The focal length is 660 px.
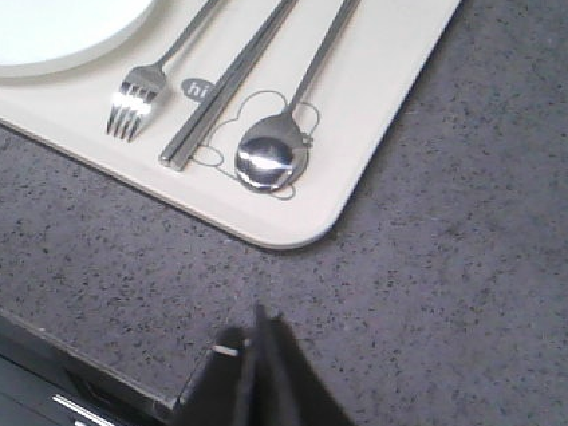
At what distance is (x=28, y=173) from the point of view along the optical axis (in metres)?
0.364

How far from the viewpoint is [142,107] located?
0.378 m

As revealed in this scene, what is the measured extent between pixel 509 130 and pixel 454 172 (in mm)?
48

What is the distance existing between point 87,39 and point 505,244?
0.280 m

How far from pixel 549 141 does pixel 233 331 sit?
333 millimetres

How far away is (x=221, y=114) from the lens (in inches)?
15.46

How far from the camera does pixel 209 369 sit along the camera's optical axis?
0.096 metres

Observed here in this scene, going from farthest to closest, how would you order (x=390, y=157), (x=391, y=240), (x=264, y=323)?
(x=390, y=157)
(x=391, y=240)
(x=264, y=323)

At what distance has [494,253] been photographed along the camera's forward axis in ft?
1.151

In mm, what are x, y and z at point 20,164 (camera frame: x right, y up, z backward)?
(-150, 28, -368)

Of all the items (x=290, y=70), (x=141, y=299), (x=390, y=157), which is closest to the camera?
(x=141, y=299)

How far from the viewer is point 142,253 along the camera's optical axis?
34.2 cm

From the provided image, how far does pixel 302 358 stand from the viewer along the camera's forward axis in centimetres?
10.1

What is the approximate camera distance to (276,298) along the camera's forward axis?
332 millimetres

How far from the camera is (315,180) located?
0.369 meters

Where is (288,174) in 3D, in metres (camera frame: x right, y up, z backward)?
(0.003, 0.021, -0.369)

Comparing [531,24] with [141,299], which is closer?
[141,299]

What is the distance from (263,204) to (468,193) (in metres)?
0.113

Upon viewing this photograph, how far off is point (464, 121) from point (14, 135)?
0.872 ft

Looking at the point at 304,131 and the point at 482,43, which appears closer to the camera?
the point at 304,131

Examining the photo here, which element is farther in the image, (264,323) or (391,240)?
(391,240)

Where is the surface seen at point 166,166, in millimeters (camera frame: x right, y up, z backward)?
(-66, 26, -370)

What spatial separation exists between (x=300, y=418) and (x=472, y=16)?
16.40 inches
